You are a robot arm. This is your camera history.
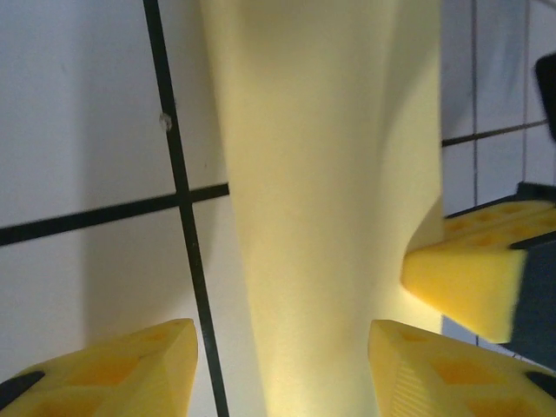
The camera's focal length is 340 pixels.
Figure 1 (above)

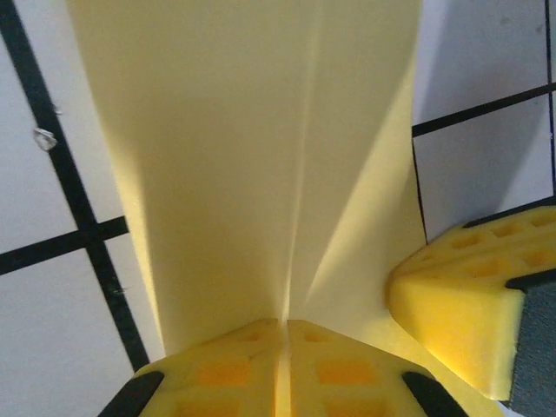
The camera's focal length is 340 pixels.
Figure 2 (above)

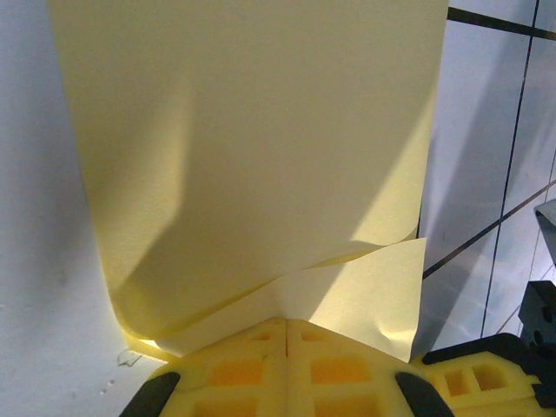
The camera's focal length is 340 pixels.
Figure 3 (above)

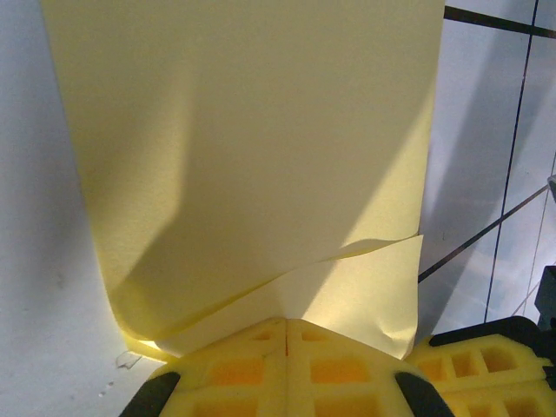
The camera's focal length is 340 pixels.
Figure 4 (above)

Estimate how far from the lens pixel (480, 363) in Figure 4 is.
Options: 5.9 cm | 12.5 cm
12.5 cm
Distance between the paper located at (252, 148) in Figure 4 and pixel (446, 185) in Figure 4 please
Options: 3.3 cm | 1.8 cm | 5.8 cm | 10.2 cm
10.2 cm
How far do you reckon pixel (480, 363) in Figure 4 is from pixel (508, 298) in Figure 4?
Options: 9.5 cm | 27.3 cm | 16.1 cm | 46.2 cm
16.1 cm
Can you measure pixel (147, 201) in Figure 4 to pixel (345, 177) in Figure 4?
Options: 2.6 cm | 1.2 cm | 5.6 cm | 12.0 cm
5.6 cm
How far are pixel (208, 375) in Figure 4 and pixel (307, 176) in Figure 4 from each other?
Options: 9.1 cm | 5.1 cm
5.1 cm
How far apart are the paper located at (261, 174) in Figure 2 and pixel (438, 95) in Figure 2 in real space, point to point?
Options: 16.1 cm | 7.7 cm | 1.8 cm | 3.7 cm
7.7 cm
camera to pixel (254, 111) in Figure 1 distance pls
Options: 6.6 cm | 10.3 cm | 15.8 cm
10.3 cm
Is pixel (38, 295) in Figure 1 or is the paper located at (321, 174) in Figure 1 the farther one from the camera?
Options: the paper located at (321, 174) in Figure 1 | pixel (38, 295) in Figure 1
the paper located at (321, 174) in Figure 1
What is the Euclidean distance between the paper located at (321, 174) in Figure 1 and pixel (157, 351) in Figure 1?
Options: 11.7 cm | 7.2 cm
7.2 cm
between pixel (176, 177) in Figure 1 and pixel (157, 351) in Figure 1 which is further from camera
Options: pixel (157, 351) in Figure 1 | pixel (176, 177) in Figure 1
pixel (176, 177) in Figure 1
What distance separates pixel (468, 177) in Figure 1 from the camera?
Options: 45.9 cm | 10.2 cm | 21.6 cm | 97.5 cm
21.6 cm
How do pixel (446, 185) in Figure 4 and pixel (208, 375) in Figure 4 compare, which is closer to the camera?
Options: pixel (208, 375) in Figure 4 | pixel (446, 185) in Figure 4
pixel (208, 375) in Figure 4
